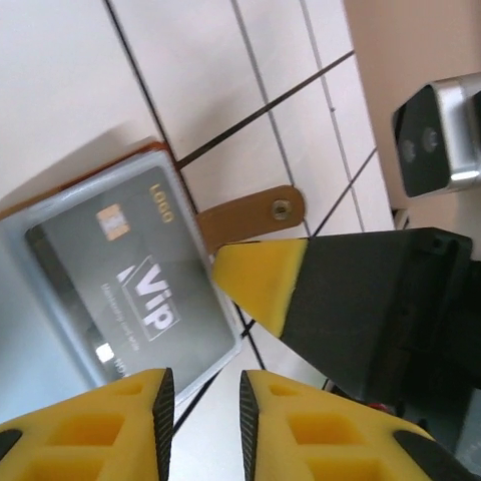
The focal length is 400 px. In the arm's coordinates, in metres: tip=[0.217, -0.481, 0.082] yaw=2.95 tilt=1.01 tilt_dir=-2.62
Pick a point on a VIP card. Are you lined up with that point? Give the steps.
VIP card: at (133, 291)
Where the gripper would land if lowered vertically: (68, 359)
Offset right in the picture ≈ 0.025 m
Offset up in the picture ≈ 0.022 m
Picture right, in the arm's axes = (cos(yaw), sin(yaw)) = (cos(2.95), sin(2.95)) = (-0.982, 0.190)
Picture up, in the arm's axes = (-sin(yaw), cos(yaw)) = (-0.190, -0.982)
Move = offset right · picture right + offset up · picture up = 0.025 · (-0.982, 0.190) + 0.022 · (-0.190, -0.982) = (-0.029, -0.017) m
Target = tip + move = (0.217, -0.481) + (-0.029, -0.017) = (0.188, -0.498) m
Distance to move = √((-0.029)² + (-0.017)²) = 0.034 m
Lined up (within 0.02 m)? 0.034 ≥ 0.02, so no
